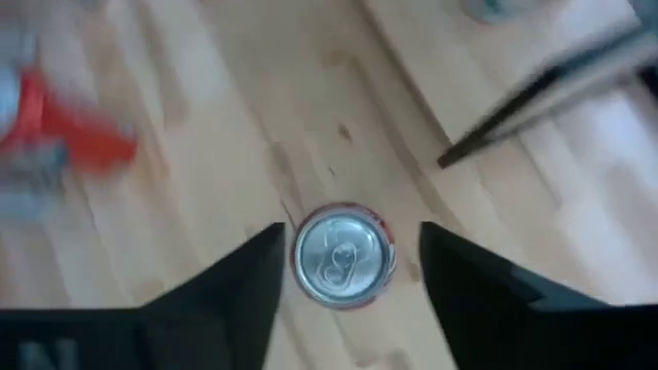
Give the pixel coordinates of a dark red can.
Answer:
[344, 255]

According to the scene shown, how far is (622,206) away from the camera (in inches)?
11.71

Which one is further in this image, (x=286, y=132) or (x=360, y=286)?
(x=286, y=132)

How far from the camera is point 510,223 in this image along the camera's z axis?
0.30 metres

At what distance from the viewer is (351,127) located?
0.33 metres

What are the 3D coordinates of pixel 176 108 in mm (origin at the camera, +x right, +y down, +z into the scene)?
(-154, -76, 341)

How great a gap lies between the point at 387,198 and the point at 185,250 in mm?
197

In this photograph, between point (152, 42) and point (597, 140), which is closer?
point (597, 140)

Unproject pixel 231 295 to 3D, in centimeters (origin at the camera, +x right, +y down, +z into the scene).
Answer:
(-1.7, 2.1, 6.1)

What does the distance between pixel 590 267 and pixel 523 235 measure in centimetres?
6.2

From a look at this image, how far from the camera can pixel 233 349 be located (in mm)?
61

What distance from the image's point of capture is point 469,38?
0.29 m

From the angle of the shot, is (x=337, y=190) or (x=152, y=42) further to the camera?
(x=152, y=42)

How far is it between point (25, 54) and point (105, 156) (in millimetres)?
174

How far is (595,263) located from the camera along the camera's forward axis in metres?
0.29

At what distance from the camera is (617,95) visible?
12.35 inches

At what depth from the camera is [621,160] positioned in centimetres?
30.4

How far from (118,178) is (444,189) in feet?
1.05
